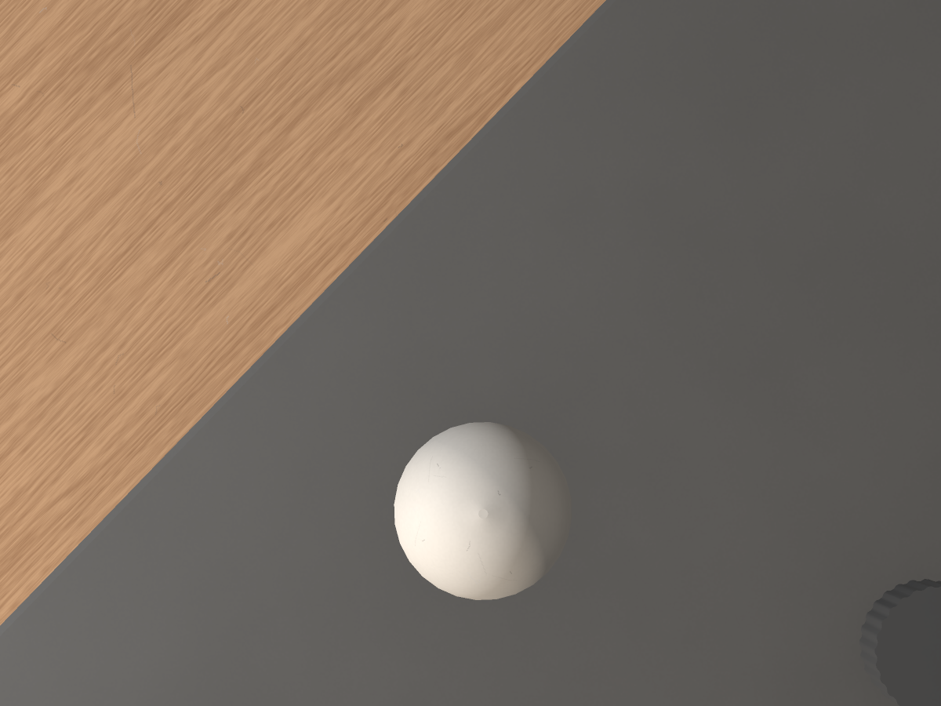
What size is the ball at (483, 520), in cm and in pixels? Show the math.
Real span ≈ 4.2 cm
Edges: (483, 422), (483, 599)
Span in the image = 599 - 422 = 177 px
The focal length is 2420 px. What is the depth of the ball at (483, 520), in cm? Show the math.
Distance = focal length × real span / span in the image = 2420 × 4.2 / 177 = 57.4 cm
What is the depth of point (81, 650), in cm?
60.3
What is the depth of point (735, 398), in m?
0.60
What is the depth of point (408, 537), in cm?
57.2
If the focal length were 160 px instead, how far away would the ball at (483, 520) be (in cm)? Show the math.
Distance = focal length × real span / span in the image = 160 × 4.2 / 177 = 3.8 cm
